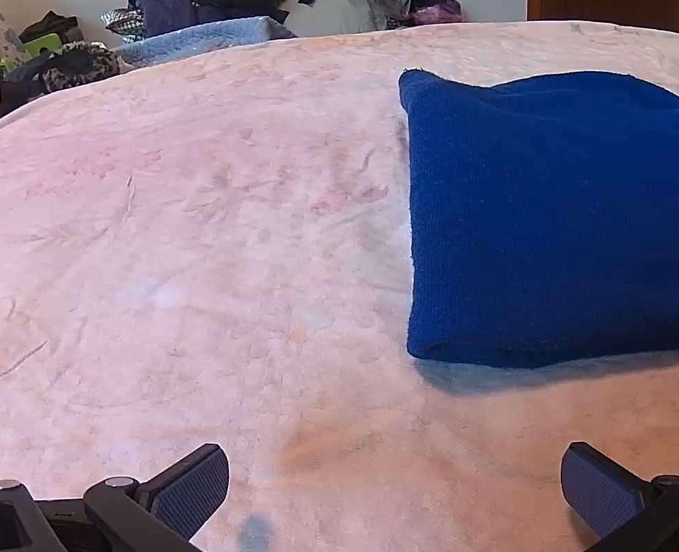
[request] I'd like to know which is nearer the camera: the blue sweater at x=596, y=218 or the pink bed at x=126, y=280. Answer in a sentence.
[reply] The blue sweater is closer to the camera.
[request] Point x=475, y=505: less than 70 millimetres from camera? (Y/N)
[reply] N
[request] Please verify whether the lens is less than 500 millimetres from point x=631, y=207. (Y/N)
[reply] Y
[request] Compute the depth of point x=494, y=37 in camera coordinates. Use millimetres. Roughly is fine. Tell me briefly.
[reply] Estimated at 620 millimetres.
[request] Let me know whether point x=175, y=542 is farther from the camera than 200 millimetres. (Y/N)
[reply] N
